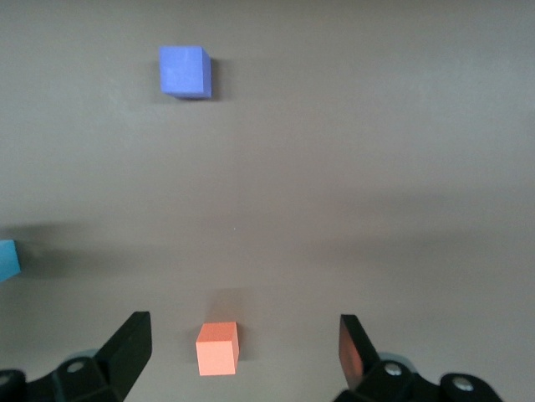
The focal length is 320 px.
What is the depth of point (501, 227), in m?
0.546
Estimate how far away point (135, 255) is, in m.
0.560
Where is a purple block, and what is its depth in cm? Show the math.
Position in the image: (184, 71)
Edge pixels: (160, 72), (211, 72)
Apparent size = 211 - 160 = 51 px
True size ~ 7.5 cm
Distance from the camera = focal length * true size / apparent size = 320 * 7.5 / 51 = 47.1 cm
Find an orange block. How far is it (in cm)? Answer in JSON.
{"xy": [218, 348], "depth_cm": 53.3}
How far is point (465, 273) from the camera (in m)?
0.563
